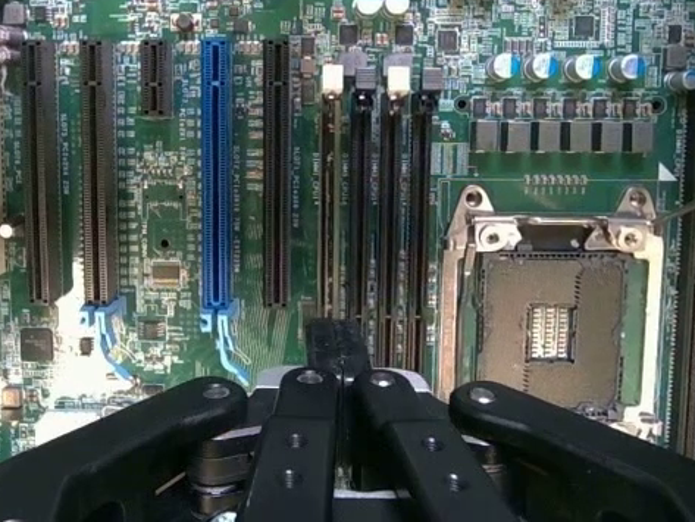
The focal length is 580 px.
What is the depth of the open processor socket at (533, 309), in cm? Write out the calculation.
Actual size ≈ 7.7 cm
Endpoints: (439, 308), (660, 312)
Apparent size = √((660 − 439)² + (312 − 308)²) = 221 px
Distance from the camera = focal length × actual size ÷ apparent size = 580 × 7.7 ÷ 221 = 20.2 cm
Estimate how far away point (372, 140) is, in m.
0.196
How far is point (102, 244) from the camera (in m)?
0.192
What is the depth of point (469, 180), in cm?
19.7
